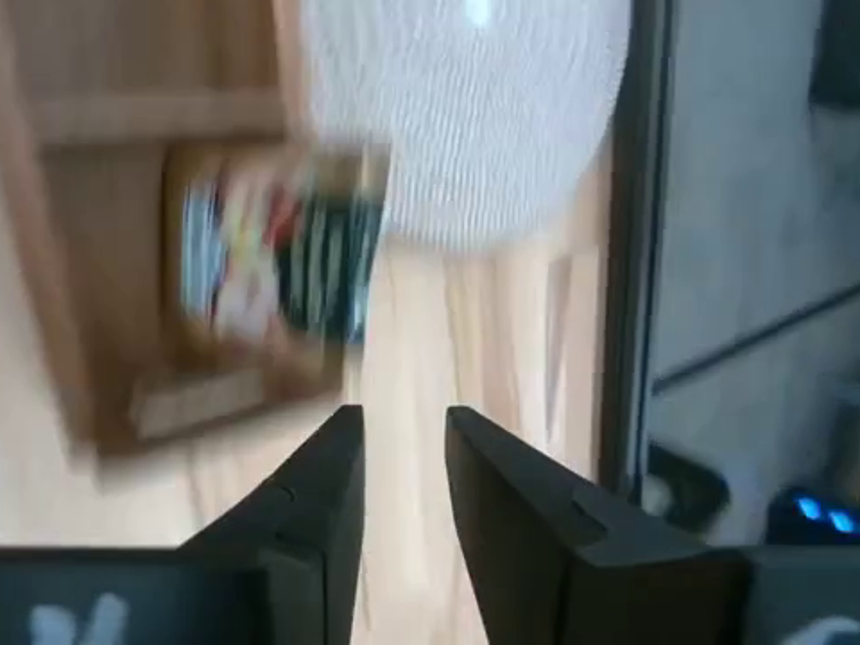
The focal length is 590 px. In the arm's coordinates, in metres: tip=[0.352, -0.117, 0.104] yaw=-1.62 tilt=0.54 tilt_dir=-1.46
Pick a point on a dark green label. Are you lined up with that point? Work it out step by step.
Dark green label: at (326, 269)
Spot straight below the gripper: (270, 337)
Offset right in the image ≈ 0.013 m
Offset up in the image ≈ 0.020 m
Image right, in the arm's axes = (cos(yaw), sin(yaw)) = (cos(-1.62), sin(-1.62)) = (-0.049, -0.999)
Image up, in the arm's axes = (-sin(yaw), cos(yaw)) = (0.999, -0.049)
Move = offset right * image right + offset up * image up = 0.013 * (-0.049, -0.999) + 0.020 * (0.999, -0.049) = (0.019, -0.014) m
Target = tip + move = (0.352, -0.117) + (0.019, -0.014) = (0.371, -0.131) m
Length of the move = sqrt(0.019^2 + (-0.014)^2) = 0.024 m
Lined up (within 0.02 m)? 0.024 >= 0.02, so no
